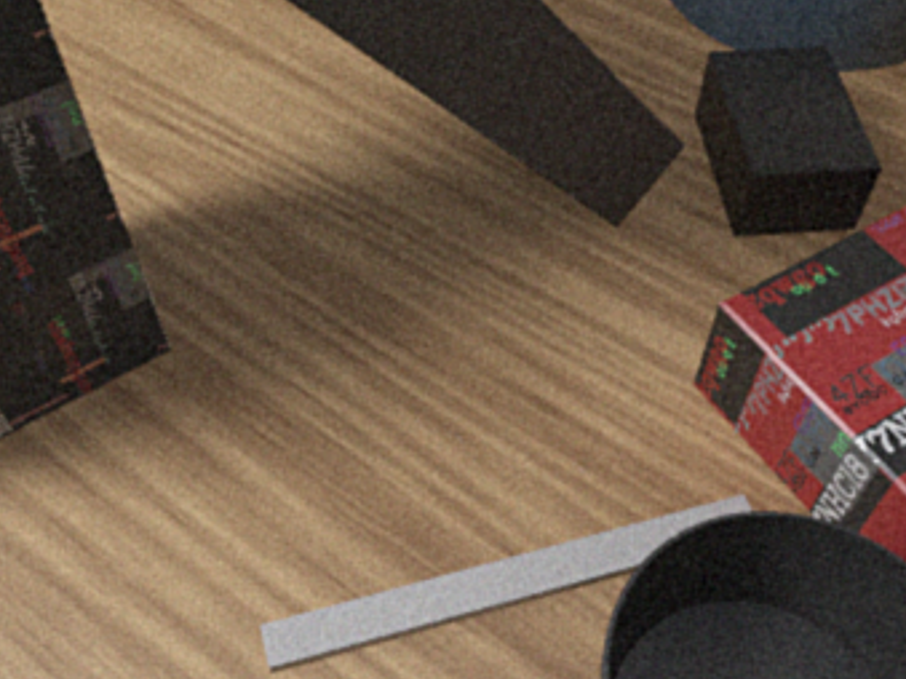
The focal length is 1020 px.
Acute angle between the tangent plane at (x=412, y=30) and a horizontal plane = 90 degrees
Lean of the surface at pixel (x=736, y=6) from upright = 6 degrees
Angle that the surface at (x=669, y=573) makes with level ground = 84 degrees
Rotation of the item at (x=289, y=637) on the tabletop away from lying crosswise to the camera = 16 degrees
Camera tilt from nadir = 38 degrees
